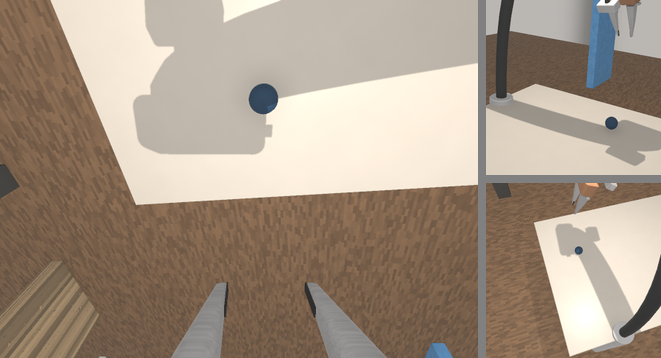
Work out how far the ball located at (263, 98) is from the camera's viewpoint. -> I'd say 340 millimeters.
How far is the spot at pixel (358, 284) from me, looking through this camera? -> Depth: 1795 millimeters.
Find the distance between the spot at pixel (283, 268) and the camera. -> 1784 millimeters or so.
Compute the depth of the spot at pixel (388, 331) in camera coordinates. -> The depth is 2041 millimeters.
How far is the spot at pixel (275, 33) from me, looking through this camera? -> Maybe 337 millimeters.
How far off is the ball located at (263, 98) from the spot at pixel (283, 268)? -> Looks like 1654 millimeters.
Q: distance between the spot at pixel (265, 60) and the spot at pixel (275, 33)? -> I get 35 millimeters.
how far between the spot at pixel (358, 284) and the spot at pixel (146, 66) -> Straight line: 1976 millimeters.
